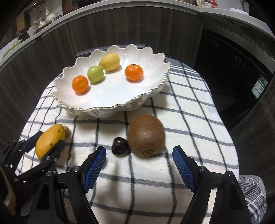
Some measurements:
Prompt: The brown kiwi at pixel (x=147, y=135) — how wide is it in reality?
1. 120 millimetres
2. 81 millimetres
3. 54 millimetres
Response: 3.

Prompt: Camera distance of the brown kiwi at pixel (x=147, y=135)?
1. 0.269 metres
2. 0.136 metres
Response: 2.

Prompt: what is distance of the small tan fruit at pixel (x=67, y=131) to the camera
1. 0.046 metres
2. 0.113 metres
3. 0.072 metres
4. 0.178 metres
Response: 4.

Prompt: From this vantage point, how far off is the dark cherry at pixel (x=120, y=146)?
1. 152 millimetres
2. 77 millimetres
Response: 1.

